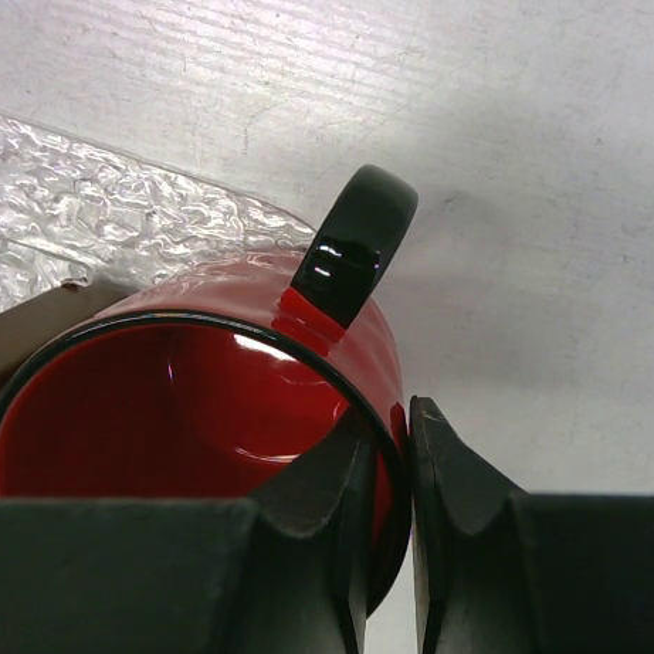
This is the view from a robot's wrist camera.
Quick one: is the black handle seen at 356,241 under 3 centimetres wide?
yep

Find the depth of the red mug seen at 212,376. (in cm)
about 18.8 centimetres

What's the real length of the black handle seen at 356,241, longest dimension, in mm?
about 30 millimetres

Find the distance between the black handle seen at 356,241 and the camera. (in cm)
about 10.7 centimetres

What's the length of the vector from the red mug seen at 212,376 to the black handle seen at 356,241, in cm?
about 10.3 centimetres

